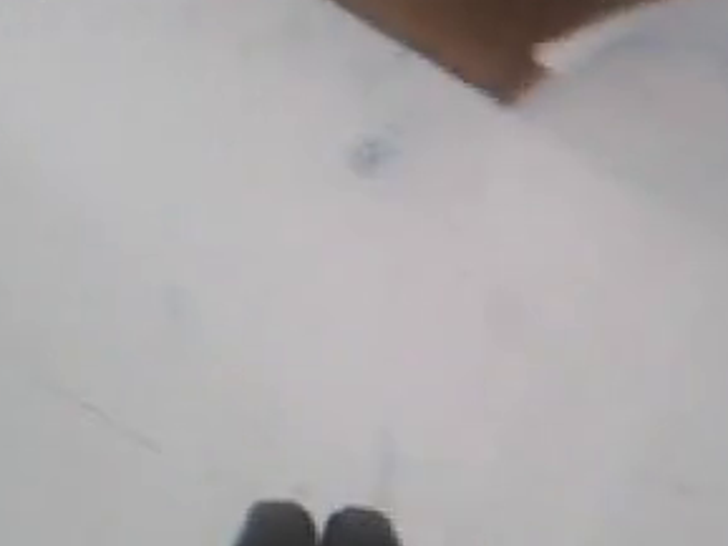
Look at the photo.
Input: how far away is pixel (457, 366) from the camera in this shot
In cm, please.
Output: I'd say 23 centimetres.
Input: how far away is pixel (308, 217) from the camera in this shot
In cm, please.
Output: I'd say 22 centimetres.
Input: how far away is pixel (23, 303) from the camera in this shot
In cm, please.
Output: I'd say 22 centimetres.
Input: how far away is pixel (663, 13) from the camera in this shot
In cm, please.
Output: I'd say 24 centimetres.
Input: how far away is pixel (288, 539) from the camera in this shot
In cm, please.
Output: I'd say 11 centimetres.
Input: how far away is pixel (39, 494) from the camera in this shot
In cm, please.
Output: I'd say 21 centimetres.
